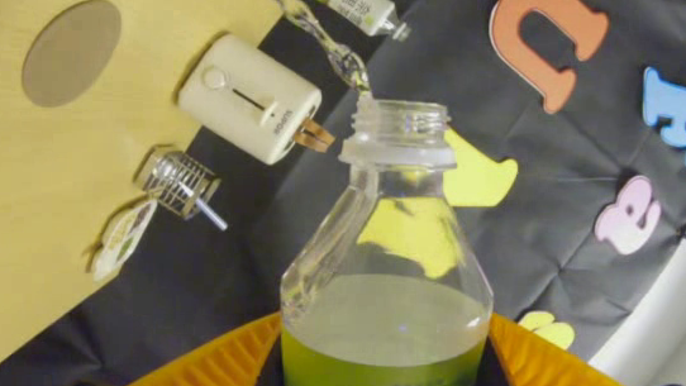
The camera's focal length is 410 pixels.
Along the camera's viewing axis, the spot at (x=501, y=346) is 4.4 in out.
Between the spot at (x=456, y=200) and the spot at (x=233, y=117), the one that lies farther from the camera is the spot at (x=456, y=200).
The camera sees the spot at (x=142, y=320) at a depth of 34.0 in.
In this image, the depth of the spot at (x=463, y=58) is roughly 30.4 in.
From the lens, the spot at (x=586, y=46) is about 30.7 in away.
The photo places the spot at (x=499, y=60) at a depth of 30.7 in.
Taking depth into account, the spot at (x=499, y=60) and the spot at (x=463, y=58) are 3.3 in apart.
